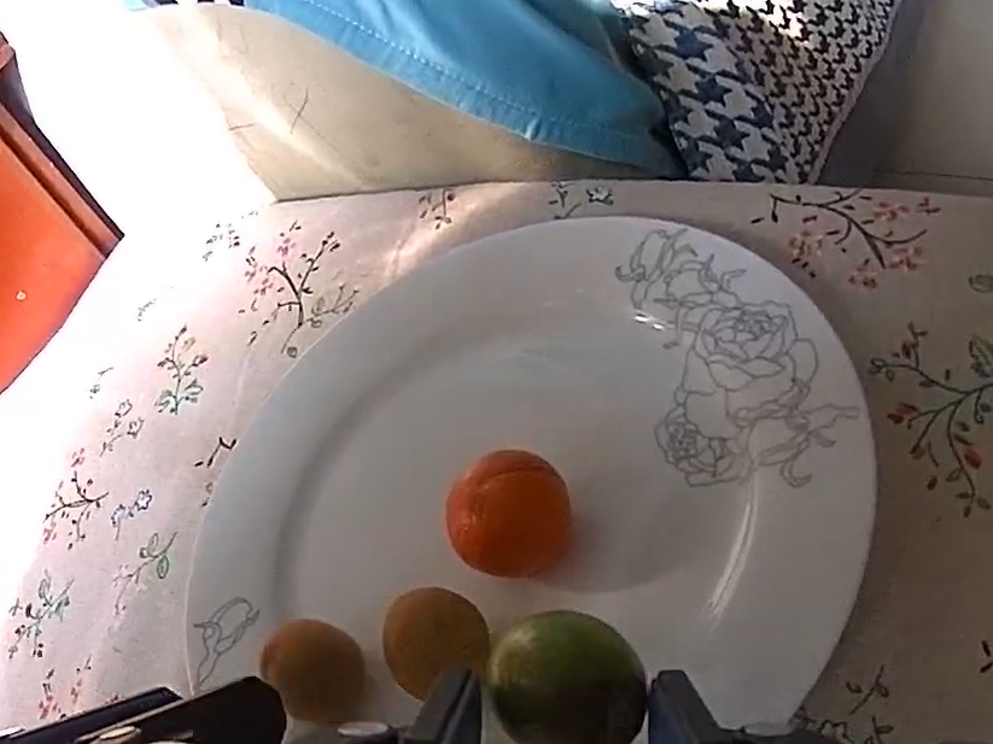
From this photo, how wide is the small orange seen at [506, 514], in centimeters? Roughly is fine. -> I'd estimate 3 centimeters.
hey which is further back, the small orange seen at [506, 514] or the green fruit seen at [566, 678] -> That's the small orange.
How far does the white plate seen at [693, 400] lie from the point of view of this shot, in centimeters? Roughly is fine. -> 24 centimeters from the camera.
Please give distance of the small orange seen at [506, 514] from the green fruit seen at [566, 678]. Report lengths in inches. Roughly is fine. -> About 3 inches.
